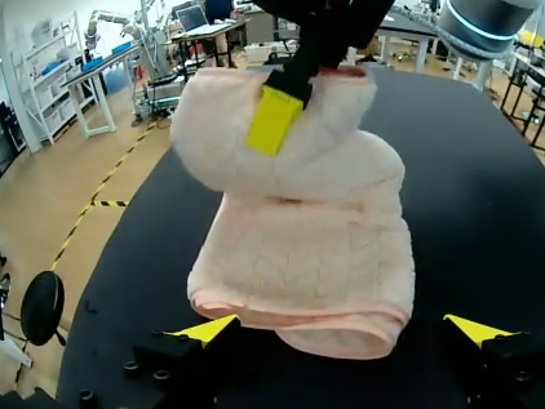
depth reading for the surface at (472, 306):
18.9cm
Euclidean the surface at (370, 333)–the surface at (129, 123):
285.2cm
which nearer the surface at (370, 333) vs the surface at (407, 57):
The surface at (370, 333)
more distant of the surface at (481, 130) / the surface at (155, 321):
The surface at (481, 130)
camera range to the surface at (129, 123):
239.9cm
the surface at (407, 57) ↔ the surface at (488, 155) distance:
346.9cm
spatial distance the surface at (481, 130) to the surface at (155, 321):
59.0cm
